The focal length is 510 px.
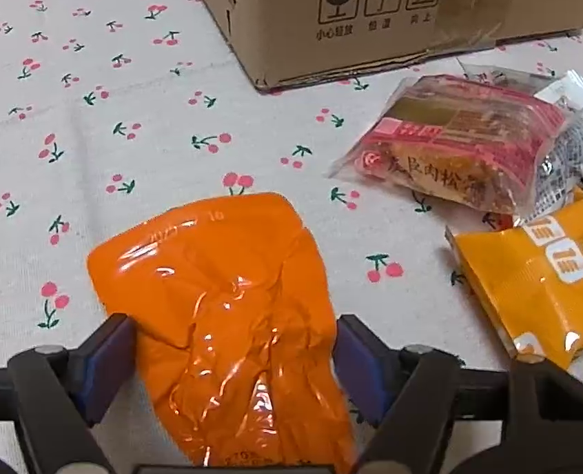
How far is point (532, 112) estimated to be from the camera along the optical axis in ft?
0.595

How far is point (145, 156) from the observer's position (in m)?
0.211

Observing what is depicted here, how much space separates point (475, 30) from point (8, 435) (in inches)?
11.37

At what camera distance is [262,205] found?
16.7cm

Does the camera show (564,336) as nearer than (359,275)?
Yes

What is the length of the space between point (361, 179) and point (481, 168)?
0.185ft

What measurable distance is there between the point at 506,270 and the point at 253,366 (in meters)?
0.088

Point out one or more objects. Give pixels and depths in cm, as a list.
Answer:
- crumpled orange packet (218,278): 15.0 cm
- orange-yellow packet (555,284): 15.3 cm
- red packet (460,147): 17.3 cm

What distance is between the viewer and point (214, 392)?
0.133 meters

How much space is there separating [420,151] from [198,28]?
0.524 ft

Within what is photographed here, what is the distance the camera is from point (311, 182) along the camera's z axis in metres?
0.208

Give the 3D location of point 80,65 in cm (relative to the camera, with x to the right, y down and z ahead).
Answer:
(-11.1, -9.1, 24.7)

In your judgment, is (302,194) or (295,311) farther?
(302,194)

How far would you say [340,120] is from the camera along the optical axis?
0.759 feet

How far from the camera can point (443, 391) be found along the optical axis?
87mm

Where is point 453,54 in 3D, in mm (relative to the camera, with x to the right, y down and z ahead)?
(95, -102, 270)

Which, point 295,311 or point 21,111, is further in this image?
point 21,111

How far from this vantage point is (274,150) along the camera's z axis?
0.218 m
